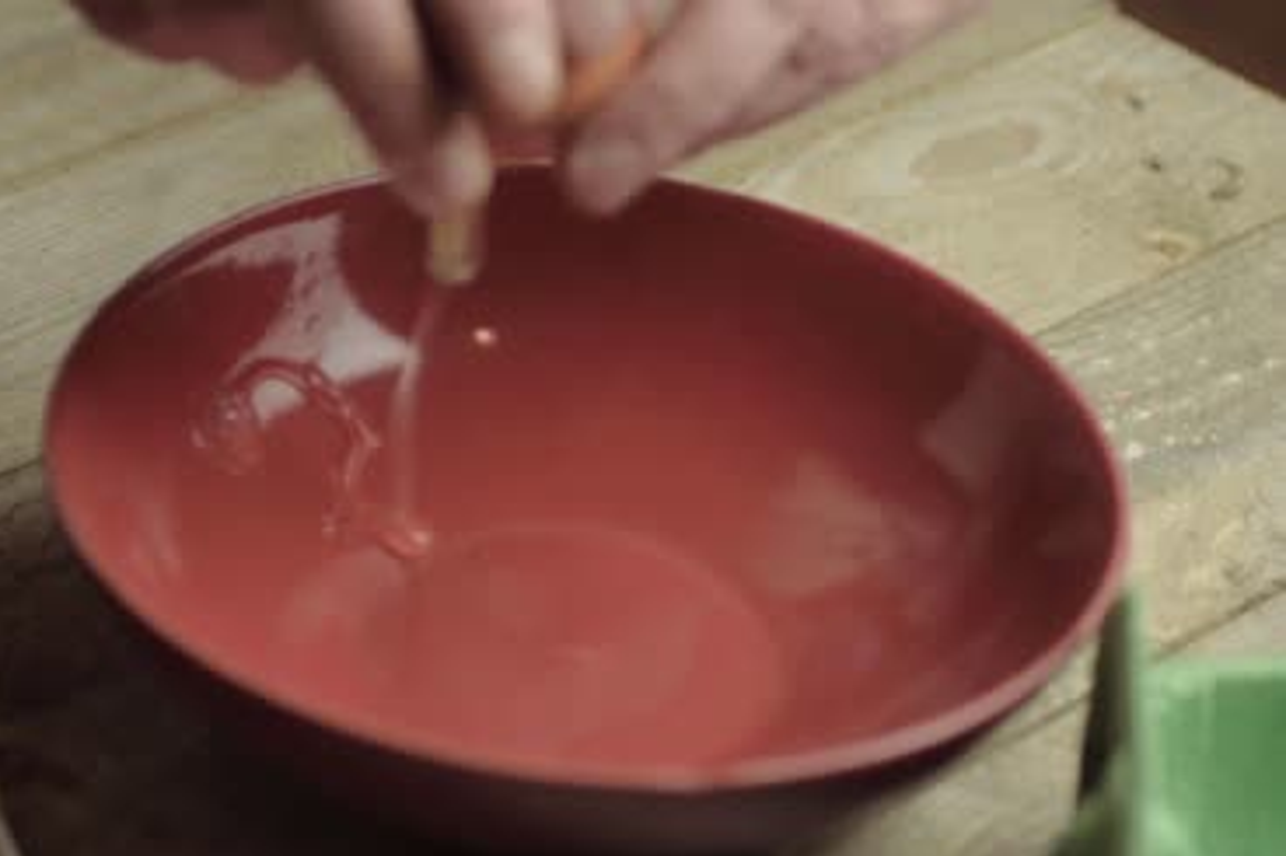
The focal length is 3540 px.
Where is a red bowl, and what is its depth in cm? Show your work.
Location: (592, 515)
Opposite edges: (47, 452), (1116, 567)
Apparent size = √((1116 - 47)² + (567 - 452)²) = 1075 px
Physical size ≈ 22.5 cm
Distance = focal length × physical size / apparent size = 3540 × 22.5 / 1075 = 74.1 cm
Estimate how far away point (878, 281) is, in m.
0.766
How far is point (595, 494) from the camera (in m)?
0.775
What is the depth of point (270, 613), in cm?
72.7
